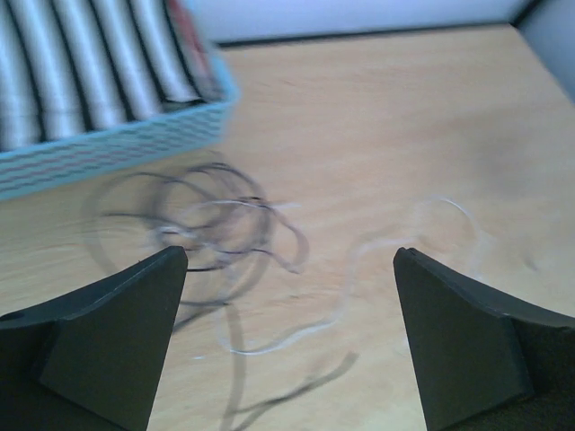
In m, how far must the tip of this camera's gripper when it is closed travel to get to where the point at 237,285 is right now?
0.24

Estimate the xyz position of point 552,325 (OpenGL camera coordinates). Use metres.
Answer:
(0.048, -0.020, -0.063)

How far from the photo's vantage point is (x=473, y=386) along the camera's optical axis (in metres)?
0.08

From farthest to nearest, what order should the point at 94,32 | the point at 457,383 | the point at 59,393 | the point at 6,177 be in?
1. the point at 94,32
2. the point at 6,177
3. the point at 457,383
4. the point at 59,393

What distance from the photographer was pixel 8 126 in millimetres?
317

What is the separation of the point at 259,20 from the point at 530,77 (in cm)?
51.4

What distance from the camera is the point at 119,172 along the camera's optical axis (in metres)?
0.40

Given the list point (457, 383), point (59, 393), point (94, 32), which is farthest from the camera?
point (94, 32)

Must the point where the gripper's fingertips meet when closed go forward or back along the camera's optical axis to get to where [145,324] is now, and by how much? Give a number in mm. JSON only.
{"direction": "back", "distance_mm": 40}

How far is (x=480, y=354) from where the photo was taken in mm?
81

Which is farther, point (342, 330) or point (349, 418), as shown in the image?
point (342, 330)

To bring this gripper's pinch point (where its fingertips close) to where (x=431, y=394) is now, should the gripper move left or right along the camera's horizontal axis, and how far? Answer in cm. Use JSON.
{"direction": "right", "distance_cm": 5.1}

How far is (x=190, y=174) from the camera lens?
0.42m

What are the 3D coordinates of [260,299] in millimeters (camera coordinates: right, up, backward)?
(-29, -89, -378)

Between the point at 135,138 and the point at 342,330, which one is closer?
the point at 135,138

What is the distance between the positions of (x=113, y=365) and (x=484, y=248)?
49.2 centimetres

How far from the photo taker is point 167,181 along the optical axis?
406mm

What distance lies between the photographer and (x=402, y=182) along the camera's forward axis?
0.48 metres

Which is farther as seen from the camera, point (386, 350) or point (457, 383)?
point (386, 350)

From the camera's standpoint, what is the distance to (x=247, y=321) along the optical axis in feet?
1.20

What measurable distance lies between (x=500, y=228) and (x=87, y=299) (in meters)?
0.54

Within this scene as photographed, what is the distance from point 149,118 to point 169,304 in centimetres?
27.2

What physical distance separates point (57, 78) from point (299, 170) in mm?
283

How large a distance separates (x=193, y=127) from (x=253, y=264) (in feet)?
0.54

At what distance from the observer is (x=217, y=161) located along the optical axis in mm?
433

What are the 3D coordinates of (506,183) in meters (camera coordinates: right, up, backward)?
(0.331, 0.050, -0.530)

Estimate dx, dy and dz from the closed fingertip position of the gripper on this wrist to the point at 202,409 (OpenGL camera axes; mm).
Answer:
(-73, -161, -175)
